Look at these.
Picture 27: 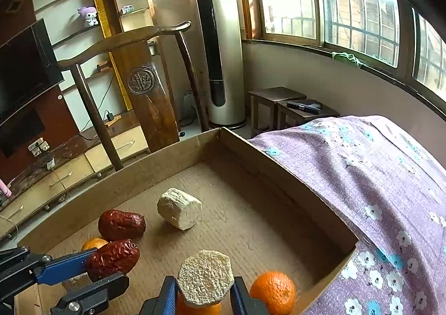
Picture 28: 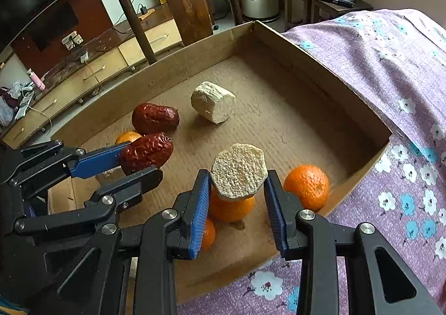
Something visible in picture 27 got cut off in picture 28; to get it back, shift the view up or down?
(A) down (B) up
(B)
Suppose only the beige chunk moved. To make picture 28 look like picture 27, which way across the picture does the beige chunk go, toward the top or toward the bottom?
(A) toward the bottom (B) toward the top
(A)
